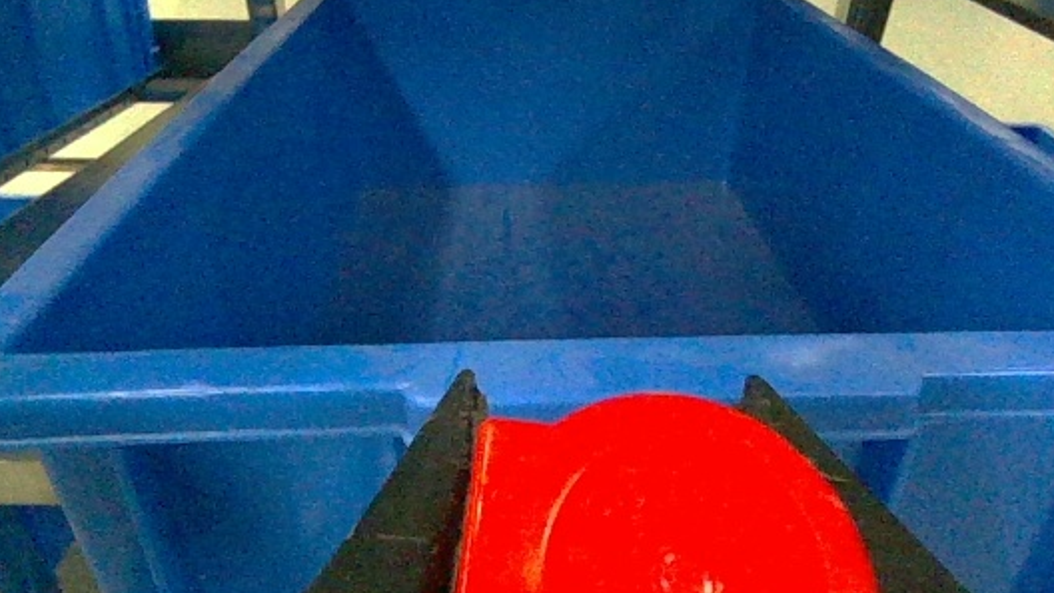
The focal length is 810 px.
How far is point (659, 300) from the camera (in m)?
0.528
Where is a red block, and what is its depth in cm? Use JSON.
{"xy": [663, 540], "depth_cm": 6.1}
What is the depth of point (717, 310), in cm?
51.8
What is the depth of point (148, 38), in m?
0.967
